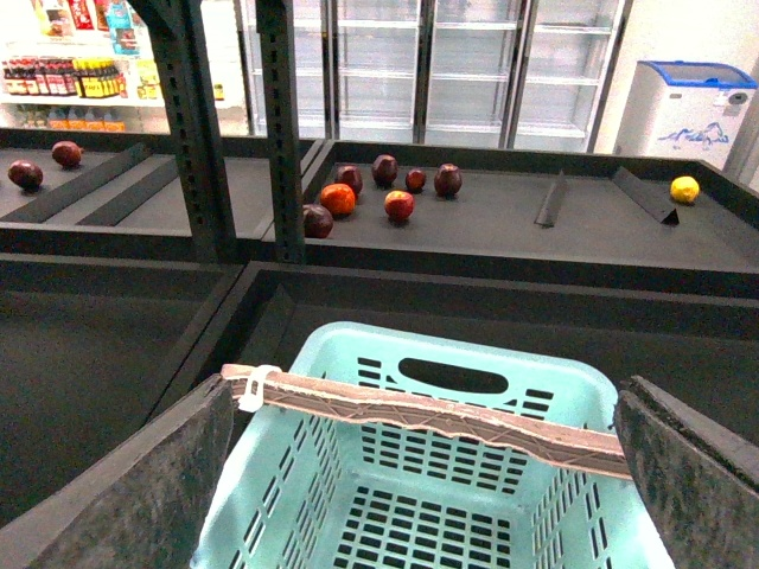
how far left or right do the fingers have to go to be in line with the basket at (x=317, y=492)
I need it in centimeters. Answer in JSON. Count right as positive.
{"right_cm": -7.0}

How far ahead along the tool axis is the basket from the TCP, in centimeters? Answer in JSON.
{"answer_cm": 23.0}

